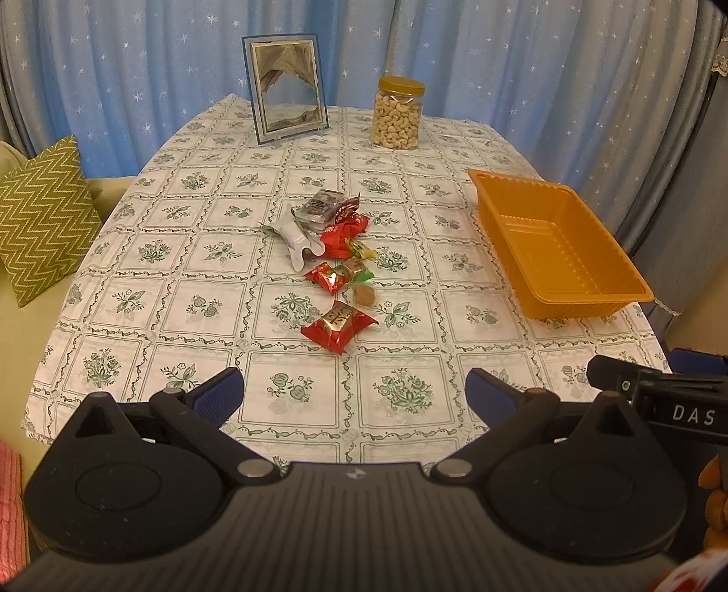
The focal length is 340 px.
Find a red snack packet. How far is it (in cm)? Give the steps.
Location: (322, 274)
Opposite edges: (314, 267), (341, 286)
Span in the image = sqrt((341 - 314)^2 + (286 - 267)^2) = 33 px
Actual span: about 3.7 cm
Distance from the camera = focal length * actual span / span in the image = 340 * 3.7 / 33 = 38.1 cm
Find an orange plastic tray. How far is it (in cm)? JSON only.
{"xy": [564, 266], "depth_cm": 44.4}
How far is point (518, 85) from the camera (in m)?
0.848
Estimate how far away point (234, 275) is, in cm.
37.4
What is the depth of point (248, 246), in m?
0.409
